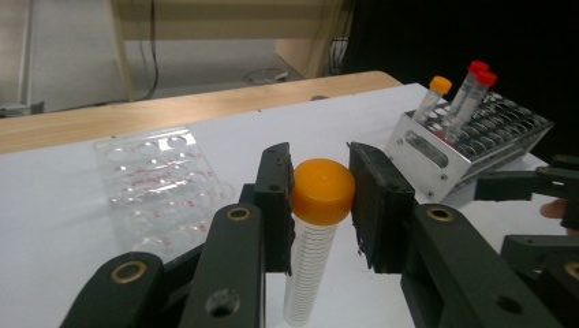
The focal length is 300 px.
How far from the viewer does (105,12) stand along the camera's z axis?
2.354m

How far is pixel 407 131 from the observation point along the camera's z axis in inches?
14.89

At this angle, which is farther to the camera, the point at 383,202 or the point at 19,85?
the point at 19,85

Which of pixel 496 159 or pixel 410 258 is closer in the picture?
pixel 410 258

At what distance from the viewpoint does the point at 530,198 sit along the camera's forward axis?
22.5 centimetres

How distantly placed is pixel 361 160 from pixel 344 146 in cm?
33.2

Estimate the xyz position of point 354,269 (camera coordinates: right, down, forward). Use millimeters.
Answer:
(62, 100, 280)

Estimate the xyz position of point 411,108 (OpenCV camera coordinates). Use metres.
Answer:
(0.229, -0.104, 0.552)

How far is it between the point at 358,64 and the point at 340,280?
145.4cm

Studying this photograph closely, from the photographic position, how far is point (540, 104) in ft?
2.888

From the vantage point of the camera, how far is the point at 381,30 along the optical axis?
53.72 inches

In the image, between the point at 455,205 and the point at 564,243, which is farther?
the point at 455,205

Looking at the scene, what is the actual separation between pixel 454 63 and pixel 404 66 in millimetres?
230

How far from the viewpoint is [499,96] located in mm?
479

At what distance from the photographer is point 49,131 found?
0.367 m

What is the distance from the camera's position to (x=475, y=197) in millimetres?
241

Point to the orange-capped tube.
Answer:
(320,238)

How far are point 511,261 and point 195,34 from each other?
1.544 meters
